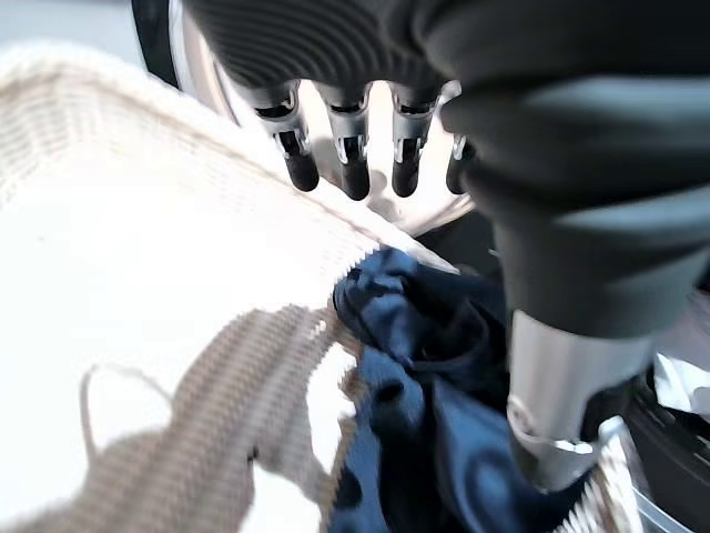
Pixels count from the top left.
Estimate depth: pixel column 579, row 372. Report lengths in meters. Maybe 0.07 m.
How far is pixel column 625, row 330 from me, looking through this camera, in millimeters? I'd say 60 mm.
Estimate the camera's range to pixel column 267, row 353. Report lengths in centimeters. Close to 23 cm.
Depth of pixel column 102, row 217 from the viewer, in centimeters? Depth: 23 cm.
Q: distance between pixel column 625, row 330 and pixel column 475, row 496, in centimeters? About 12 cm apart.
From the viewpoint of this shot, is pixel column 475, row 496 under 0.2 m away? Yes
